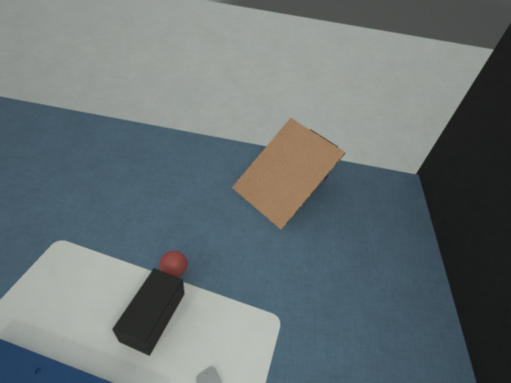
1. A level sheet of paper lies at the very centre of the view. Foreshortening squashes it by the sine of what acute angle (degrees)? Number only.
46
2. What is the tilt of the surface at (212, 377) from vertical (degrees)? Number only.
90
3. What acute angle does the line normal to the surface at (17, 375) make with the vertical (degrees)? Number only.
0
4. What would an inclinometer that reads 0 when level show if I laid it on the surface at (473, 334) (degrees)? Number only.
90
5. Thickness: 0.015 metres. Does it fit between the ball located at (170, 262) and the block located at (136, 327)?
No
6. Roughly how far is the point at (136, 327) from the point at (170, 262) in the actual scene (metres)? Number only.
0.096
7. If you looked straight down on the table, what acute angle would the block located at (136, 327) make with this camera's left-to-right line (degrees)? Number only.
70
